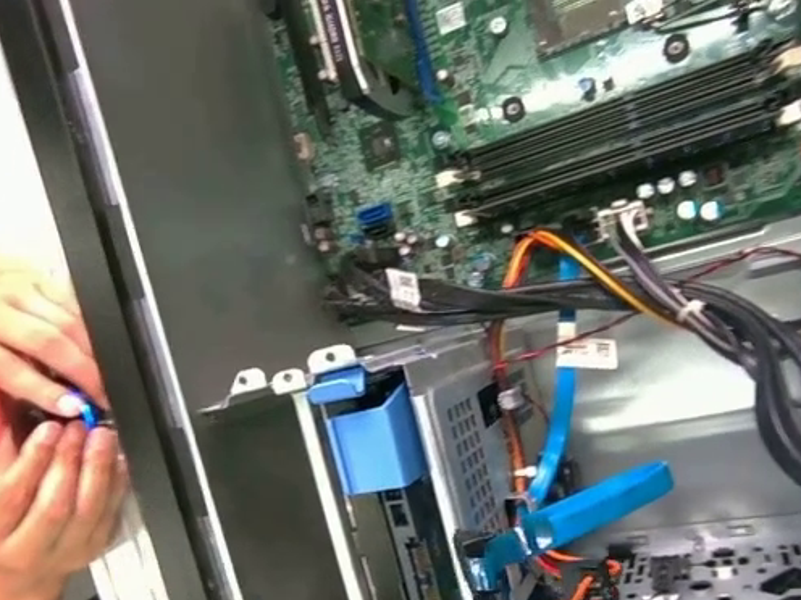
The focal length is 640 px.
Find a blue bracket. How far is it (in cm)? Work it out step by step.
Pixel: (567, 520)
Edge pixels: (557, 502), (577, 537)
Apparent span = sqrt((577 - 557)**2 + (537 - 502)**2) = 40 px
True span ~ 1.2 cm
Distance from the camera = focal length * true span / apparent span = 640 * 1.2 / 40 = 19.2 cm
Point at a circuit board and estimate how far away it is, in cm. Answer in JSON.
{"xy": [509, 66], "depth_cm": 30.3}
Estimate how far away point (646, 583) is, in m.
0.296
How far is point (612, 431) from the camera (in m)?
0.334
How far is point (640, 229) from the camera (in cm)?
27.2
